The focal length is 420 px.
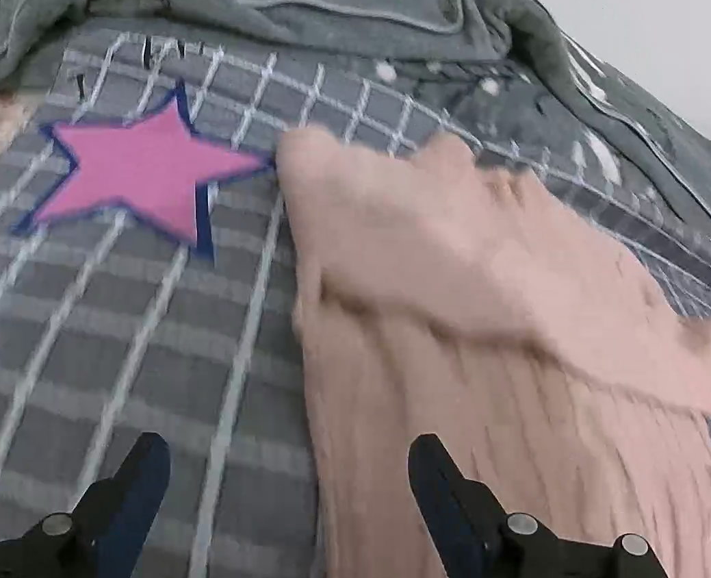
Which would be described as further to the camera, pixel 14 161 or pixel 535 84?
pixel 535 84

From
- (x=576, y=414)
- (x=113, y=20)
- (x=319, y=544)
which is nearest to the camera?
(x=319, y=544)

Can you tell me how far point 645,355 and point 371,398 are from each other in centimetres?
26.0

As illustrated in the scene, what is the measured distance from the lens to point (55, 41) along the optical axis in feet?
0.91

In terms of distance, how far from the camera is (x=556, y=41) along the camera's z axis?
371 millimetres

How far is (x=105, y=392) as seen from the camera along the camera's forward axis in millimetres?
135

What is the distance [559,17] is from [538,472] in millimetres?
814

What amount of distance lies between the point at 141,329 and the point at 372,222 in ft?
0.45

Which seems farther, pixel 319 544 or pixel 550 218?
pixel 550 218

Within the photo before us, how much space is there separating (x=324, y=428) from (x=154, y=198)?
16.6cm

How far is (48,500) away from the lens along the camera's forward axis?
100 mm

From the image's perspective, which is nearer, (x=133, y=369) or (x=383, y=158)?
(x=133, y=369)

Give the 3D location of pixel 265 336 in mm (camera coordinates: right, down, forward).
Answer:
(-40, 21, 182)

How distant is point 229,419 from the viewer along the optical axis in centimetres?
14.8

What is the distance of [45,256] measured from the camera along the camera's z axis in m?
0.17

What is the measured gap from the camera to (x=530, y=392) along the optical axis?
204 mm

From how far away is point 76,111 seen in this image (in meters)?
0.25

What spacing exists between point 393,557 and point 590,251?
0.34m

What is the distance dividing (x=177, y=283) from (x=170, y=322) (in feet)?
0.08

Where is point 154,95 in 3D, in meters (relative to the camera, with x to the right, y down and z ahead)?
(-0.152, -0.159, 0.282)

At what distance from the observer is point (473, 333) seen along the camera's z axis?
214mm

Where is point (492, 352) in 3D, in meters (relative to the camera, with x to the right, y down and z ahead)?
(0.074, 0.032, 0.215)

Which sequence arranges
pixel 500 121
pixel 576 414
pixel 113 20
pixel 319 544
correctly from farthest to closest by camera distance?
pixel 500 121 > pixel 113 20 > pixel 576 414 > pixel 319 544
